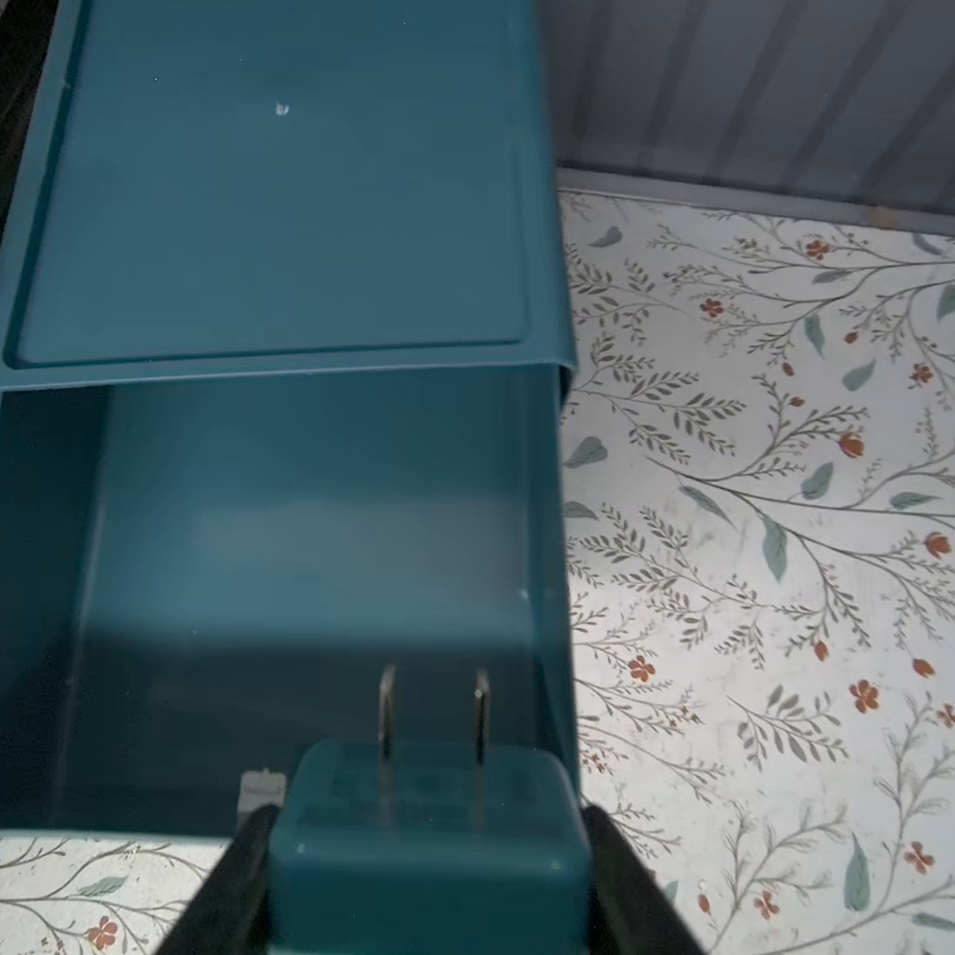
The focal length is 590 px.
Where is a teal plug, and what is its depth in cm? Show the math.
Position in the image: (427, 894)
Opposite edges: (268, 863), (591, 863)
Span in pixels = 591 - 268 = 323 px
Real span: about 3.7 cm
Depth = focal length * real span / span in pixels = 590 * 3.7 / 323 = 6.8 cm
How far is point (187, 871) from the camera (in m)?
0.338
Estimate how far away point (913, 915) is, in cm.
31.4
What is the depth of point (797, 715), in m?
0.345
